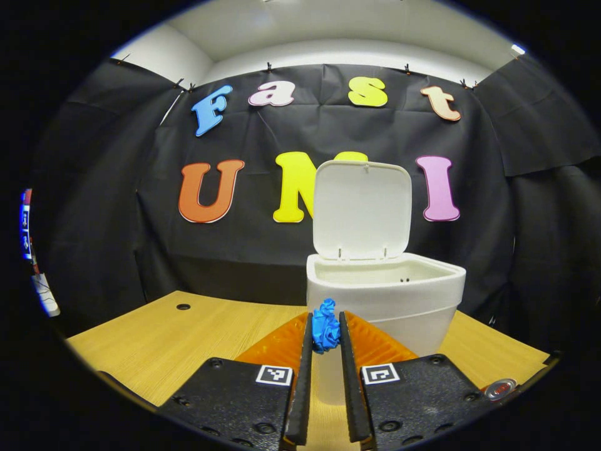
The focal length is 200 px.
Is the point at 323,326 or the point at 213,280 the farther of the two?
the point at 213,280

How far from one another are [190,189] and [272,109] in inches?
20.28

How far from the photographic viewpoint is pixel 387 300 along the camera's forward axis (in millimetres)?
152

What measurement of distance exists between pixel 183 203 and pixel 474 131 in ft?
4.295

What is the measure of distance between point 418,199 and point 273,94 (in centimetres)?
82.4

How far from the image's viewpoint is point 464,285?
54.3 cm

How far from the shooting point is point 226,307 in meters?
0.601

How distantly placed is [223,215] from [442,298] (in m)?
0.715

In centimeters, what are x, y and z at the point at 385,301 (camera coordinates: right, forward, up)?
(7.3, 15.2, -7.6)

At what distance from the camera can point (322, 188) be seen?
339mm

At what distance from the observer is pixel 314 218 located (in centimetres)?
34.8

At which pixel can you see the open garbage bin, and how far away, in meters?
(386, 300), 0.152 meters

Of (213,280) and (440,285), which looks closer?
(440,285)

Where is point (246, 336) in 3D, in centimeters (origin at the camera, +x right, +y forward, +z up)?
(-15.1, 43.2, -32.2)

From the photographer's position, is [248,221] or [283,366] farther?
[248,221]

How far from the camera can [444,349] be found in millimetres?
284

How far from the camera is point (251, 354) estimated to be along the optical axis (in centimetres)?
8.0

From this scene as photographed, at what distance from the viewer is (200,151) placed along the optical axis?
74.8 centimetres
